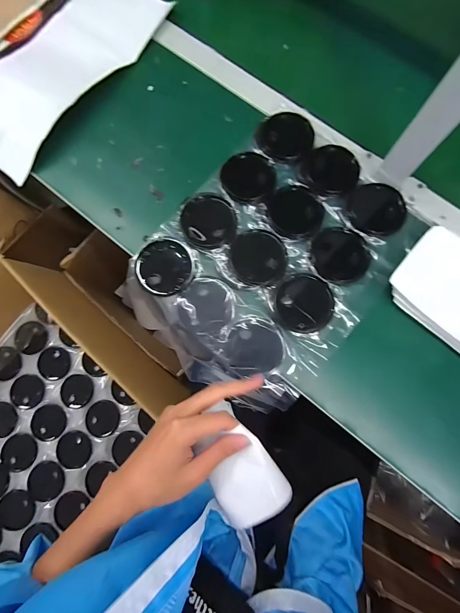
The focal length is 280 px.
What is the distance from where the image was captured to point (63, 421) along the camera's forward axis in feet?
2.14

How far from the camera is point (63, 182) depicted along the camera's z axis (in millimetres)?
411

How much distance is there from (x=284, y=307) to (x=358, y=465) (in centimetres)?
36.1

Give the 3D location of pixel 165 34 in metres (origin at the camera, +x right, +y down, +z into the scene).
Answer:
(-0.104, -0.440, 0.460)

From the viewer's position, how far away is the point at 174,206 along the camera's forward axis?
1.367 ft

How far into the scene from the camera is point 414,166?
1.172 feet

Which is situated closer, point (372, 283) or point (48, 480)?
point (372, 283)

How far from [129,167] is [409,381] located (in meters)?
0.54

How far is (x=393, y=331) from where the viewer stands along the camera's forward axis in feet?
1.28

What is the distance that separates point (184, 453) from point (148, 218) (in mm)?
310

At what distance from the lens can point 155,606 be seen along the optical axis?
0.21 m

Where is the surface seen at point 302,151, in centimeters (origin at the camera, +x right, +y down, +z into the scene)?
(10.5, -22.6, 41.4)

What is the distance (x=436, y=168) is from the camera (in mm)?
683

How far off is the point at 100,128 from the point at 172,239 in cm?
21.9

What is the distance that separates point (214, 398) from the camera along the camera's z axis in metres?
0.30

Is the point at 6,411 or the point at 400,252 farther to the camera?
the point at 6,411

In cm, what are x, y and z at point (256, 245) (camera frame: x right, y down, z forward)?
(3.6, -8.2, 38.5)

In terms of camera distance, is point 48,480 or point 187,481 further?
point 48,480

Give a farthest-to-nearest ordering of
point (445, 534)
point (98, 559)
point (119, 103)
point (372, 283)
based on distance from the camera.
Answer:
point (445, 534), point (119, 103), point (372, 283), point (98, 559)

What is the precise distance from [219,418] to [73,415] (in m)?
0.52

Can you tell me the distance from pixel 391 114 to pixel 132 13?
0.45 m

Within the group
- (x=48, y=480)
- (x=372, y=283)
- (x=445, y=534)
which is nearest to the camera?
(x=372, y=283)

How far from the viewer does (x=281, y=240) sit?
1.268ft
